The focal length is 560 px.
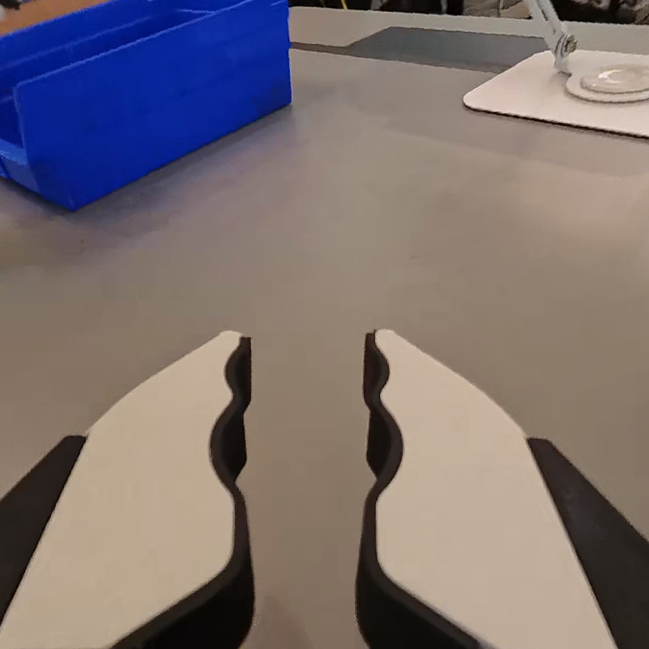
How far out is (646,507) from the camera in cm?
20.7

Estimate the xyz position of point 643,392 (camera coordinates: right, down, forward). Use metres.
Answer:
(0.141, 0.033, 0.251)

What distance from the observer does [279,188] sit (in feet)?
1.524

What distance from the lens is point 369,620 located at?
0.235 ft

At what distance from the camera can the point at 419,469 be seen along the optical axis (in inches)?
3.37

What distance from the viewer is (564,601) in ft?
0.215

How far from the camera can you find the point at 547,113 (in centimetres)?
49.8

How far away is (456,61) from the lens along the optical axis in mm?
650

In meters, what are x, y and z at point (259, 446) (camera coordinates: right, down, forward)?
(-0.031, 0.059, 0.255)

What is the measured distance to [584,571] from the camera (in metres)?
0.069

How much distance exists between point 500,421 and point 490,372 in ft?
0.604

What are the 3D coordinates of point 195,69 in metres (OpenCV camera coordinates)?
(-0.113, -0.214, 0.511)

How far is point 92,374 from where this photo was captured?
1.024ft
